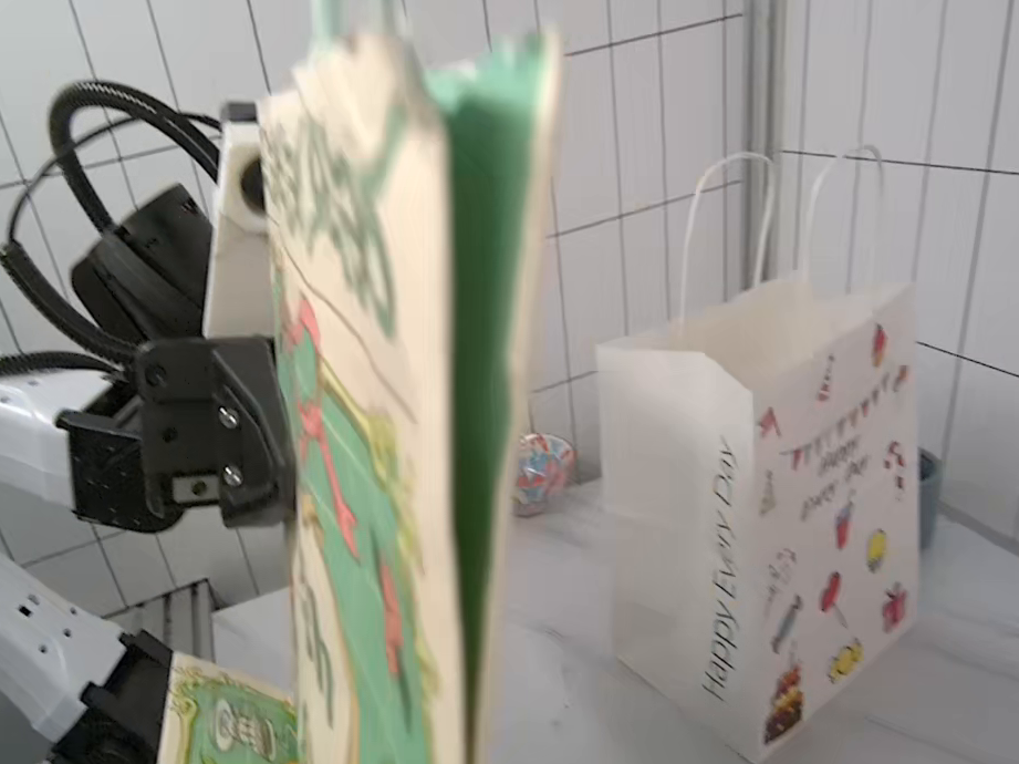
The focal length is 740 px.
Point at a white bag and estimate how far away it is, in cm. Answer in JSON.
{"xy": [756, 403], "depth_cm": 42.0}
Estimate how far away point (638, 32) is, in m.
0.763
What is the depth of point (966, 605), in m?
0.612
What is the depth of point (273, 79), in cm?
66.7
